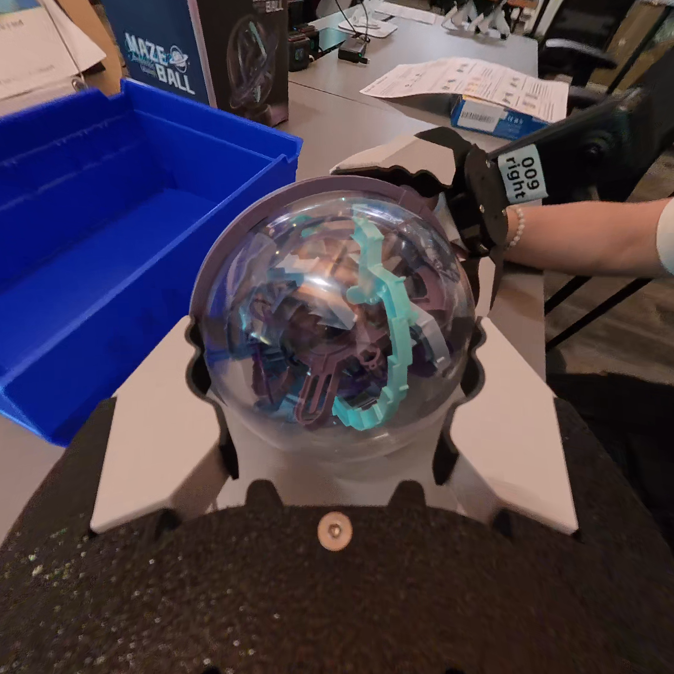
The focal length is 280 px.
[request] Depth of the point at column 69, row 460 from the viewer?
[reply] 2.6 in
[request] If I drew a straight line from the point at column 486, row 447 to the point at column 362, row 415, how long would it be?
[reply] 2.2 in
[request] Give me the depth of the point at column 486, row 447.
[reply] 2.7 in
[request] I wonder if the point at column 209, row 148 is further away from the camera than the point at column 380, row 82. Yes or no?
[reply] no
